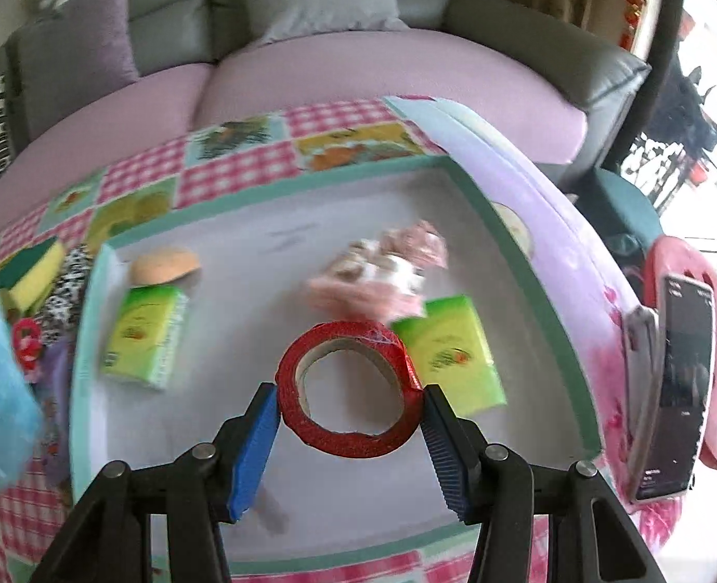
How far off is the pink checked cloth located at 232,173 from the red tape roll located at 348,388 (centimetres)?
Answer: 23.4 centimetres
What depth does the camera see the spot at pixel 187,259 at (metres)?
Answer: 0.197 metres
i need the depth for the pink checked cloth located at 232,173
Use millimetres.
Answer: 281 millimetres
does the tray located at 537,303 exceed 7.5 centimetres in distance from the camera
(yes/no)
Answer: Yes
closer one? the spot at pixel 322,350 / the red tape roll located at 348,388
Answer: The spot at pixel 322,350
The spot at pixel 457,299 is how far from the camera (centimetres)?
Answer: 16.6 centimetres
